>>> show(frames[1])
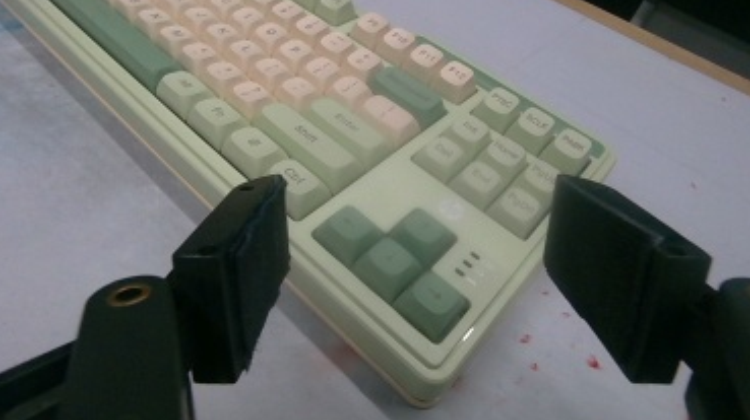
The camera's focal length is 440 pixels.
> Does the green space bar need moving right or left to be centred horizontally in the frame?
Right.
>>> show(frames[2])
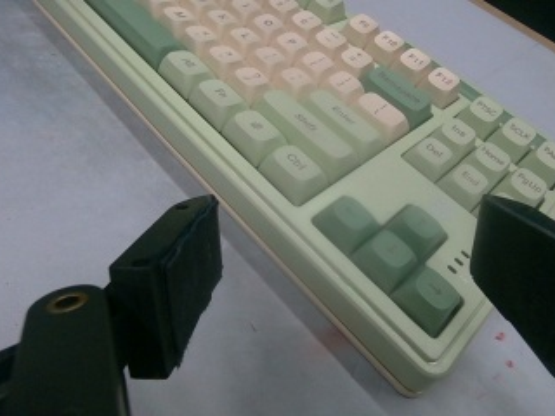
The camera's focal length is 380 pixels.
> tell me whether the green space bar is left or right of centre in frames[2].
Left.
